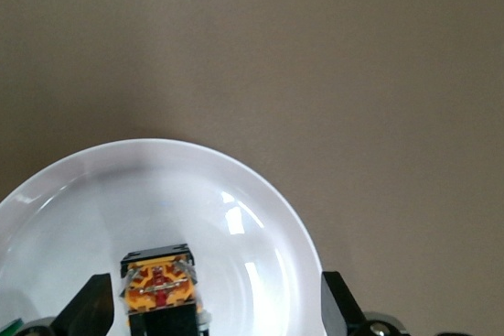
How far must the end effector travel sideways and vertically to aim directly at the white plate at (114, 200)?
5.3 cm left, 3.3 cm up.
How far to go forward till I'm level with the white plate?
2.2 cm.
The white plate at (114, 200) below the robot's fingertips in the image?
No.
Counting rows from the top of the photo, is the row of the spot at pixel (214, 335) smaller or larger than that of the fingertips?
Larger.
